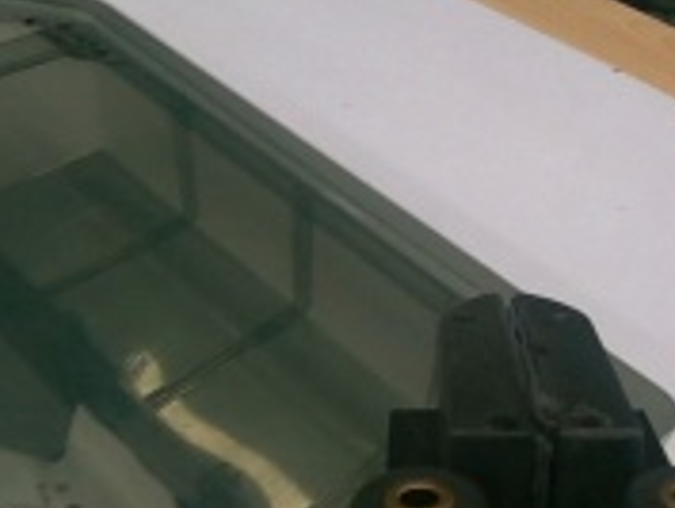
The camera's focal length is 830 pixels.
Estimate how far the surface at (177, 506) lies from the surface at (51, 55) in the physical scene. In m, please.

I'd say 0.135 meters.

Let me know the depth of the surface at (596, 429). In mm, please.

76 millimeters.

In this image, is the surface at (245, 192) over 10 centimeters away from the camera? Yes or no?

Yes

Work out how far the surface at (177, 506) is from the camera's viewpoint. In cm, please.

Roughly 18.3 centimeters.

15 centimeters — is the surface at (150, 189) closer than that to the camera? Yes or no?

No

